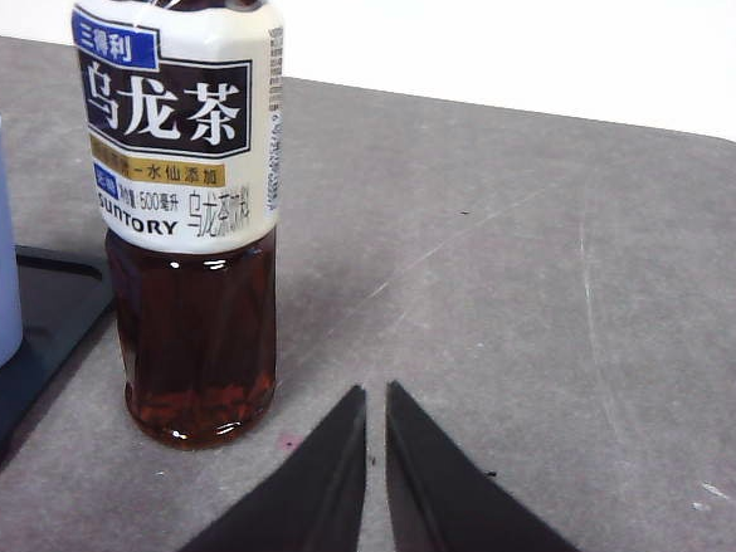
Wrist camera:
Q: Depth to the dark bottle at x=194, y=219, please. (Unit: millimeters)
A: 179 mm
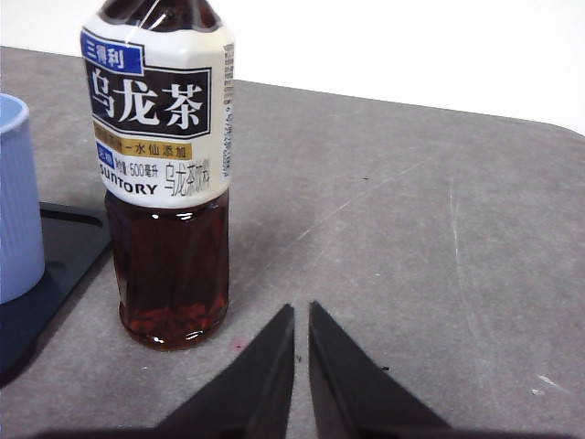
Q: Depth to pixel x=447, y=139, please. (Unit: millimeters)
A: 581 mm
